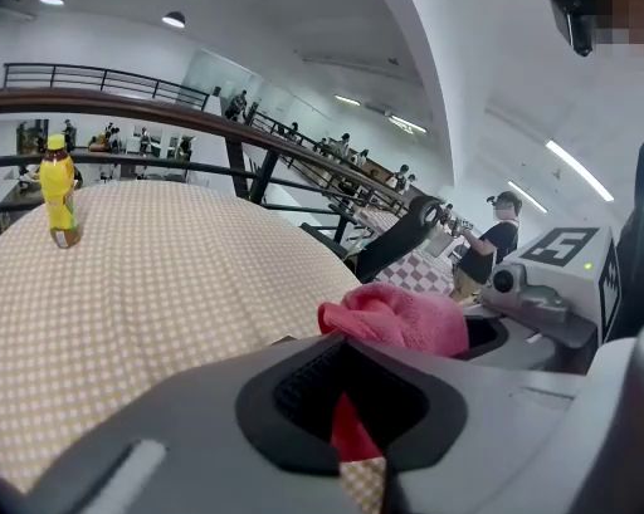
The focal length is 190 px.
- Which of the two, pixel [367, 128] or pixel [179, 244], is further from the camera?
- pixel [367, 128]
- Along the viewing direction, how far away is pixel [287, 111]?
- 19.3 ft
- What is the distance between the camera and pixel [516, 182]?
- 12.8 ft
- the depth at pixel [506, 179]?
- 13.8 ft
